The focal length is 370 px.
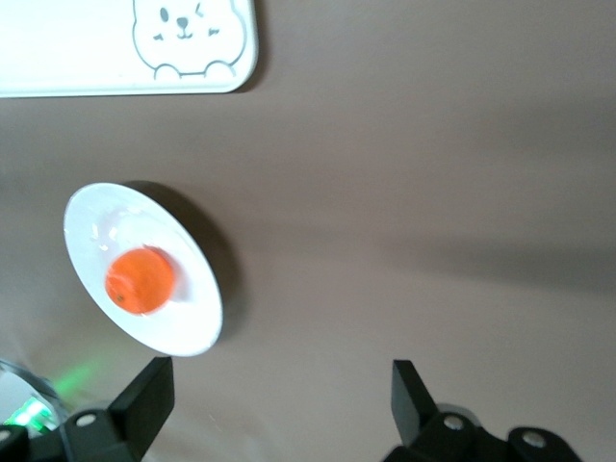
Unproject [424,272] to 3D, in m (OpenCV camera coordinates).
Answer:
(0.095, 0.034, 0.309)

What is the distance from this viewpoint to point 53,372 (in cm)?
72.6

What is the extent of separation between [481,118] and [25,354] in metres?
0.910

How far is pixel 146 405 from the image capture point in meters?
0.125

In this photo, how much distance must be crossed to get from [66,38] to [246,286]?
29.6 cm

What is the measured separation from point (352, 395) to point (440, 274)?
188mm

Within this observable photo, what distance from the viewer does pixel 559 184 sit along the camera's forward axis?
24.2 centimetres

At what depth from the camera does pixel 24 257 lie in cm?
57.5

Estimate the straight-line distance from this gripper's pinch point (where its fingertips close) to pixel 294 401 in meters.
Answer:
0.328

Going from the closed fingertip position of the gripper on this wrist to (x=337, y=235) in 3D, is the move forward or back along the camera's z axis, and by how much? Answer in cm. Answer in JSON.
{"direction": "forward", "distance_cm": 16.4}

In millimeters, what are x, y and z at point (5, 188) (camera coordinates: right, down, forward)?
(-424, -62, 512)

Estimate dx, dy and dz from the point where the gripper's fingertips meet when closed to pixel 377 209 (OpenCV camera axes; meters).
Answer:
(0.065, -0.078, 0.138)

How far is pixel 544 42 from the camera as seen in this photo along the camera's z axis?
215 mm

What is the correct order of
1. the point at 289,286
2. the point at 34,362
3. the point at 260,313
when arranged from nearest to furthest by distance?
the point at 289,286 < the point at 260,313 < the point at 34,362

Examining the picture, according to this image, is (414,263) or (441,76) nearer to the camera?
(441,76)

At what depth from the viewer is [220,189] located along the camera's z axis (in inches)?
14.14

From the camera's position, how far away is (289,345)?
0.414m

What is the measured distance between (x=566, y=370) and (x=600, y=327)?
1.88 inches

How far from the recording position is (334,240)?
1.087 ft

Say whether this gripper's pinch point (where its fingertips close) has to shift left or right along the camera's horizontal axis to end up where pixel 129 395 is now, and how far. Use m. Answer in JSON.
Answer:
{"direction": "left", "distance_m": 0.048}

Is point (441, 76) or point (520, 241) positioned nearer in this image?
point (441, 76)

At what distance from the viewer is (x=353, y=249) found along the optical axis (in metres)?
0.328

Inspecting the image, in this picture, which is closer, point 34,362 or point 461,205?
point 461,205

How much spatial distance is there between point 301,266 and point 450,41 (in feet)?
0.722

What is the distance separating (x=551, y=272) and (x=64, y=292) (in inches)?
24.90

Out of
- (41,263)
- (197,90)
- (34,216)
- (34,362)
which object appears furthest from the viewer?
(34,362)

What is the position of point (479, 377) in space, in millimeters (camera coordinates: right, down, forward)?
(152, 131, 332)
